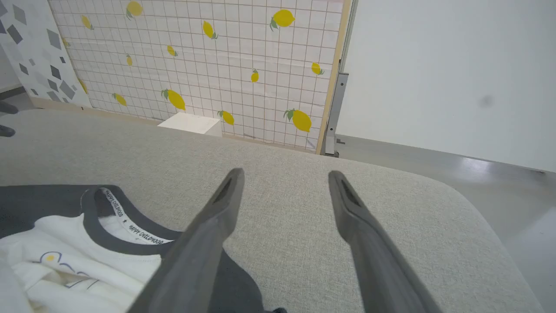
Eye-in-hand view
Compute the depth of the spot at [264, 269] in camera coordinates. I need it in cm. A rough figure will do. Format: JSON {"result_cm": 22}
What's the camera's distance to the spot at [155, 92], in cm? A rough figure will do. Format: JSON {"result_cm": 101}
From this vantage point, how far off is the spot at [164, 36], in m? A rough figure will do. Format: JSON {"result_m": 0.85}
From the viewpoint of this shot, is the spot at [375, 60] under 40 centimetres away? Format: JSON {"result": false}
